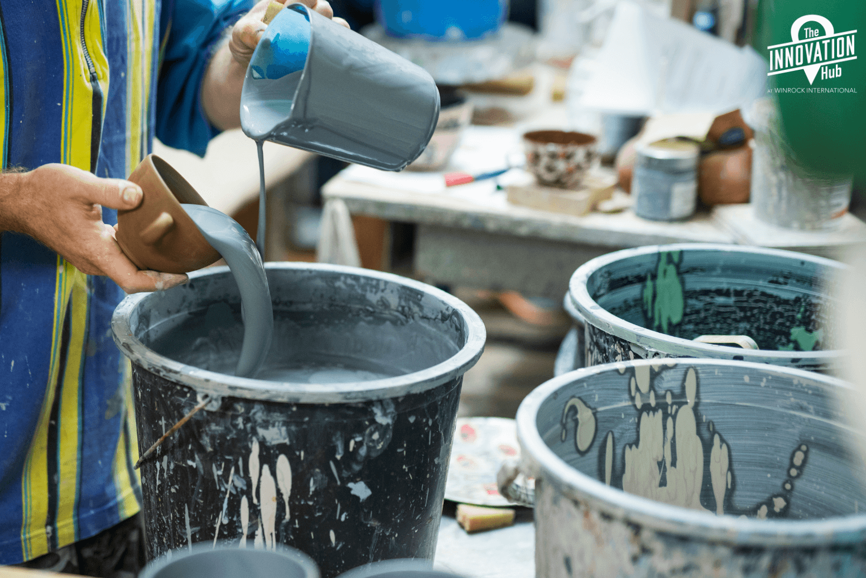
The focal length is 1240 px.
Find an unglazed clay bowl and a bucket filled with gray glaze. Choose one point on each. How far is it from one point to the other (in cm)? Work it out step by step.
Unglazed clay bowl: pixel (163, 222), depth ≈ 105.5 cm
Bucket filled with gray glaze: pixel (308, 430), depth ≈ 100.4 cm
Difference in the image plane ≈ 21.2 cm
Depth difference = 105.5 - 100.4 = 5.1 cm
Distance = √(difference in the image plane² + depth difference²) = √(21.2² + 5.1²) = 21.8 cm
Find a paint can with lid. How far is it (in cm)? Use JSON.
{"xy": [665, 179], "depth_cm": 175.3}
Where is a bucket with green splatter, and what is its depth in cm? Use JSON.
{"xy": [706, 305], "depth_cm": 126.4}
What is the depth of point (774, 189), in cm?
167.9
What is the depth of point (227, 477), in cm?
103.0
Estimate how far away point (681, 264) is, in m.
1.250
